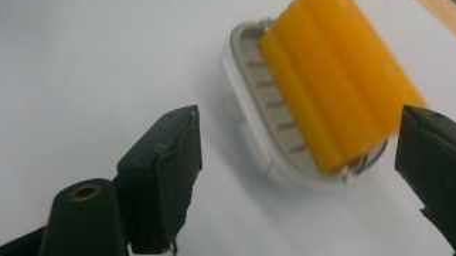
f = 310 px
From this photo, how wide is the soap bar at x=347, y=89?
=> 3 inches
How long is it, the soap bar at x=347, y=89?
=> Estimated 4 inches.
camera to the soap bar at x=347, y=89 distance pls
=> Around 7 inches.
